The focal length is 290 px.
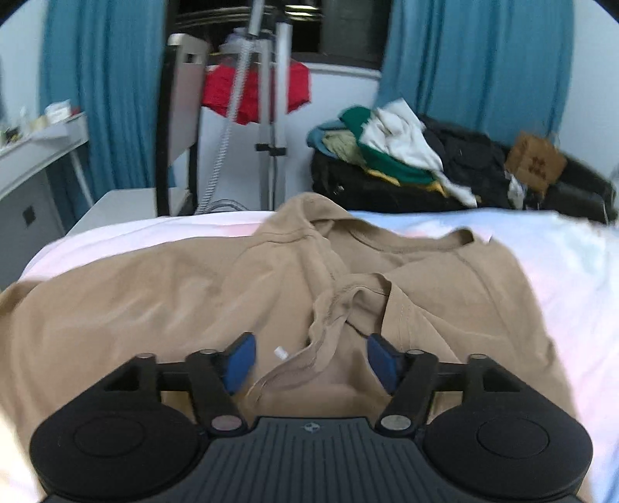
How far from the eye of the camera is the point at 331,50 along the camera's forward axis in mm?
1178

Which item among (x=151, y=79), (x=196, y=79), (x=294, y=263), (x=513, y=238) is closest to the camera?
(x=294, y=263)

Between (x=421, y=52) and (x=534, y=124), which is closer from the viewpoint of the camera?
(x=421, y=52)

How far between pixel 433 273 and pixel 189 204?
96.1 cm

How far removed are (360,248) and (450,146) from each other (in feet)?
3.136

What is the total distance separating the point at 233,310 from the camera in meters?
0.140

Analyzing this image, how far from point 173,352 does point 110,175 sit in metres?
1.583

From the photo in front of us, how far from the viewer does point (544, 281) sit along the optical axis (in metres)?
0.243

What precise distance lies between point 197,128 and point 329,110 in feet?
2.217

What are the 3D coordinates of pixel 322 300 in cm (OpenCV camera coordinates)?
(0.4, 1.5, 14.9)

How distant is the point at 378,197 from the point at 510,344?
82.2cm

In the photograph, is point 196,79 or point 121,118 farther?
point 121,118

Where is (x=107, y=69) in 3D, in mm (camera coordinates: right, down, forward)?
(-1034, -1005, 895)

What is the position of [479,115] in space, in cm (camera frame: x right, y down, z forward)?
(92.3, -86.7, 125.6)

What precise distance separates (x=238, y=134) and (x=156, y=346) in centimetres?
126.9

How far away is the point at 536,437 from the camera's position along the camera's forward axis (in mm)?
46

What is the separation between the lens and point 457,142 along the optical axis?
2.970 ft

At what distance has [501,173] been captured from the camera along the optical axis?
92.1 cm

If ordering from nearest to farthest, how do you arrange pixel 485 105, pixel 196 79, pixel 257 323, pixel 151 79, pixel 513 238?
pixel 257 323, pixel 513 238, pixel 196 79, pixel 151 79, pixel 485 105

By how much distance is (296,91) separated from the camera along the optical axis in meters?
0.906

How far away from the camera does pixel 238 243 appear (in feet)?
0.563

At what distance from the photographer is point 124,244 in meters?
0.203
